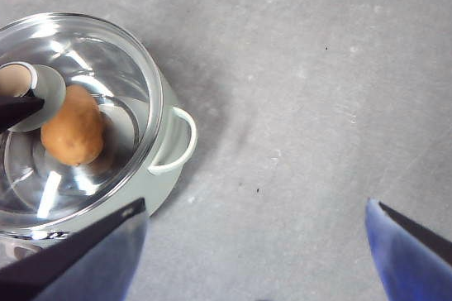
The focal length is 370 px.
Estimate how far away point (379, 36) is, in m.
0.558
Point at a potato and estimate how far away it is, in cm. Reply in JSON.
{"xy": [73, 129], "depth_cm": 40.4}
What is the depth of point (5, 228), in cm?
33.6
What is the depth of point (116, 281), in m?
0.089
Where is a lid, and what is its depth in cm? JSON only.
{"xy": [111, 62], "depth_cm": 43.8}
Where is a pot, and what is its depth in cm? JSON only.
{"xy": [173, 155], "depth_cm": 39.8}
